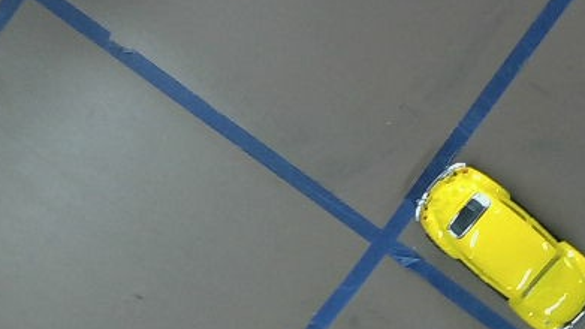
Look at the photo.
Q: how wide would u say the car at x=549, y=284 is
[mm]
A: About 43 mm, judging by the image.
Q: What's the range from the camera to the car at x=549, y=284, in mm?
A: Looks like 374 mm.
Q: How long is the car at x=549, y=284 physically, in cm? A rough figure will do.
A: 11 cm, roughly.
